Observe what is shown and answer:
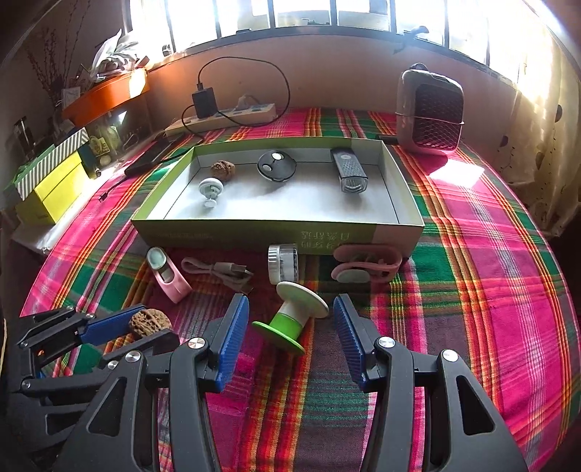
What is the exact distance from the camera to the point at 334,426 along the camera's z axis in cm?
8.9

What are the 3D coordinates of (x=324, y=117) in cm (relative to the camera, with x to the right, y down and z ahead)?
(7.4, -26.3, 40.8)

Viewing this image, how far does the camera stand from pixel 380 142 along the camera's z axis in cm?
22.6

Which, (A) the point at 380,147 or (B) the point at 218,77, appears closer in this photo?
(A) the point at 380,147

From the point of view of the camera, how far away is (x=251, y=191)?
23.0cm

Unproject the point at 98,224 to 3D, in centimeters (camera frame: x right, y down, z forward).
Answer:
(-27.3, -2.7, 23.3)

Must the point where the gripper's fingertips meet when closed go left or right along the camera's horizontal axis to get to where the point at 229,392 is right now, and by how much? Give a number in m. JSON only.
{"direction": "left", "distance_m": 0.036}

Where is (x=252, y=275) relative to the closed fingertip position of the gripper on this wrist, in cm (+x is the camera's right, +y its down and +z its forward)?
(-2.7, -1.4, 2.5)

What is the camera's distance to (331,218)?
0.640ft

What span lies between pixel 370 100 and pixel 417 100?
0.259 meters

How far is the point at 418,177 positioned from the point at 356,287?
183 millimetres

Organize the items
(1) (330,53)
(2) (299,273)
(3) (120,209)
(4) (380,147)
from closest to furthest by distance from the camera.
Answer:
(2) (299,273) → (4) (380,147) → (3) (120,209) → (1) (330,53)

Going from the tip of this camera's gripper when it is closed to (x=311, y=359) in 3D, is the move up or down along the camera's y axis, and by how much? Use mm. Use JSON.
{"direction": "down", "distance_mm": 32}

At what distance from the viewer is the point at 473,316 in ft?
0.385

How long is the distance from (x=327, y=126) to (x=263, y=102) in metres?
0.216

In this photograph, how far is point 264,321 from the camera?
0.450 feet

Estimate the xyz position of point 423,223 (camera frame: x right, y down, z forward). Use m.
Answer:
(0.094, -0.014, 0.135)

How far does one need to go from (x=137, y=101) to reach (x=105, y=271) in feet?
1.724

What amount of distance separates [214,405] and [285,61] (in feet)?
1.942

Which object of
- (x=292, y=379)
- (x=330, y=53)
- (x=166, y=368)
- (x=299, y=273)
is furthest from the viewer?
(x=330, y=53)

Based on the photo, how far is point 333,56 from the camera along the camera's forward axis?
14.34 inches

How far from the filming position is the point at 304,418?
94mm

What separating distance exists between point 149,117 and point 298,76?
436 millimetres

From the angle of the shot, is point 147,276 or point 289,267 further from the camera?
point 147,276

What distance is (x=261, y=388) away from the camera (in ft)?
0.355

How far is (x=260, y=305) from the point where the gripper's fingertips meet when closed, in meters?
0.026

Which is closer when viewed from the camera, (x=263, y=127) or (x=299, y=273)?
(x=299, y=273)
